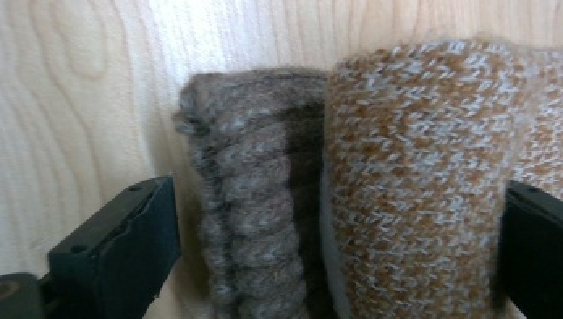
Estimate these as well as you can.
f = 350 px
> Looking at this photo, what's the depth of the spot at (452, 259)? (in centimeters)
6.1 centimeters
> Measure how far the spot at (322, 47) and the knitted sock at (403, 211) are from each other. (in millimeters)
87 millimeters
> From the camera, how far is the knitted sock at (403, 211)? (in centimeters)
6.1 centimeters
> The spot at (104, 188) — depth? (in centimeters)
10.4 centimeters
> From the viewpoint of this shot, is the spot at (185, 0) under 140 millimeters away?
Yep
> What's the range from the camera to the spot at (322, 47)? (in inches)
5.2 inches
